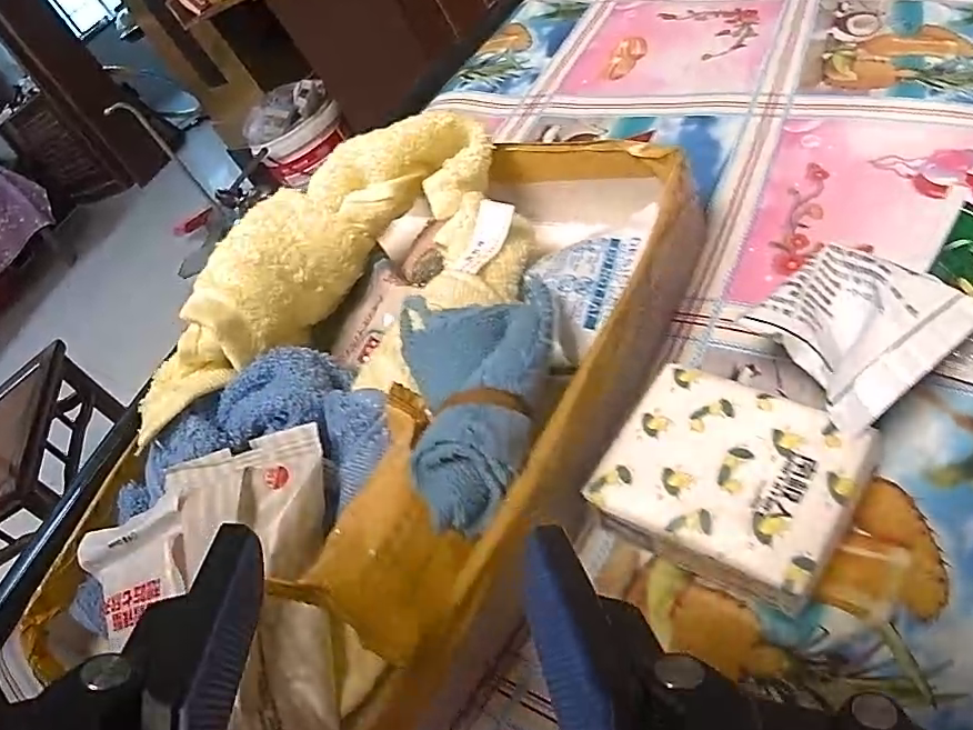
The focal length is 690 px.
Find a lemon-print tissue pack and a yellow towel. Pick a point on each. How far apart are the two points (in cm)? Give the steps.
Lemon-print tissue pack: at (734, 485), depth ≈ 16.4 cm
Yellow towel: at (290, 246), depth ≈ 28.2 cm
Difference in the image plane ≈ 15.6 cm
Depth difference = 28.2 − 16.4 = 11.8 cm
Distance = √(difference in the image plane² + depth difference²) = √(15.6² + 11.8²) = 19.6 cm
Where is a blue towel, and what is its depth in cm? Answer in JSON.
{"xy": [479, 379], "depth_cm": 18.9}
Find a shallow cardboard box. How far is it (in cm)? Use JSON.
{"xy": [668, 218], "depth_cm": 21.9}
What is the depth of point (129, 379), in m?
2.118
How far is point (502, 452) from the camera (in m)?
0.169
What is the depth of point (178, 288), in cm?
235.7
